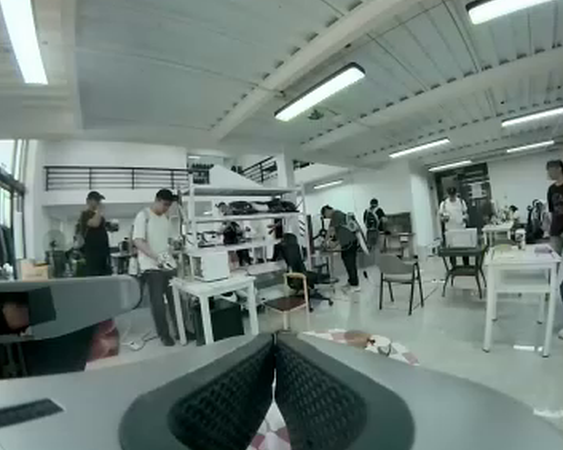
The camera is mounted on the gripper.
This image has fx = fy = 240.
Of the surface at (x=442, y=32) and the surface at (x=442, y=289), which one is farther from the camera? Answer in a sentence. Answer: The surface at (x=442, y=289), it's more distant.
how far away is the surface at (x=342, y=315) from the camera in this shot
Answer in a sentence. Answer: The camera is 313 centimetres from the surface at (x=342, y=315).
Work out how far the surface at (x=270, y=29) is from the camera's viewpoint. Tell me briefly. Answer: Close to 169 centimetres.
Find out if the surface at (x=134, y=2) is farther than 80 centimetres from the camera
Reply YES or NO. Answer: YES
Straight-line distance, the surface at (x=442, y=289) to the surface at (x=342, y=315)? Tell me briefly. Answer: Around 175 centimetres, point to point.
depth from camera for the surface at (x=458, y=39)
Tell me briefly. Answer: Around 174 centimetres.
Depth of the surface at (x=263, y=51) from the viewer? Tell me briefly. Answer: 197 centimetres, roughly.
